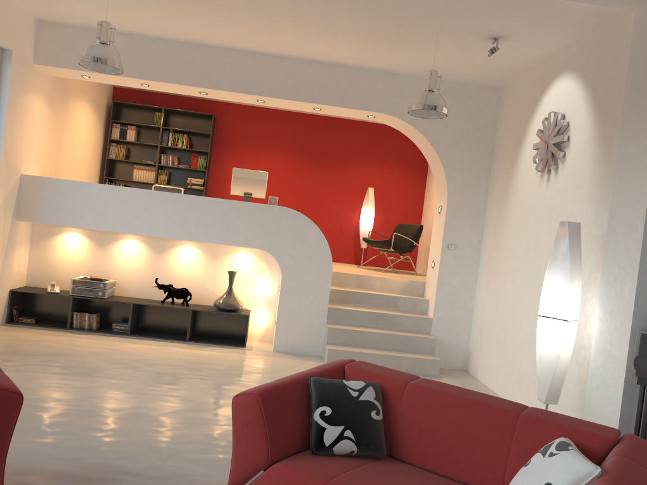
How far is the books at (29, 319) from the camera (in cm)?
667.6
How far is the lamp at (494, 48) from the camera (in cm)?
530.9
